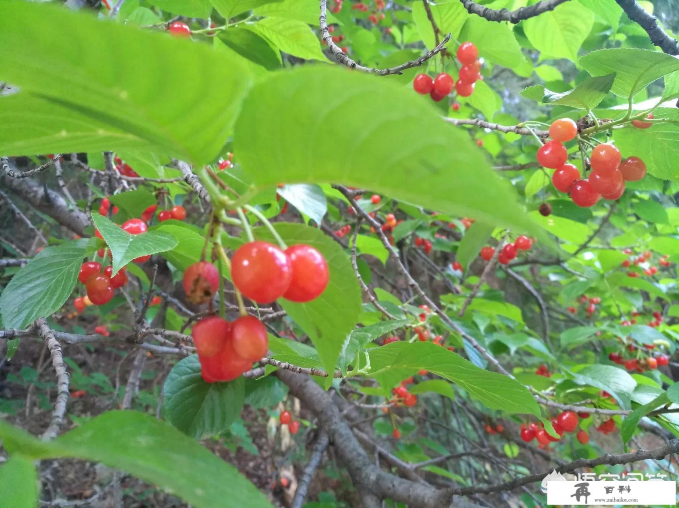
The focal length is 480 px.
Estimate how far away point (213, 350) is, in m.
0.133
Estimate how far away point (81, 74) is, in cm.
9.3
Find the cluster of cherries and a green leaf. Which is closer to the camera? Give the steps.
Cluster of cherries: pixel (598, 161), depth: about 26.6 cm
Green leaf: pixel (370, 145), depth: about 9.9 cm
Comparison: 9.9 < 26.6
Closer to the camera: green leaf
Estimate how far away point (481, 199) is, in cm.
9.6
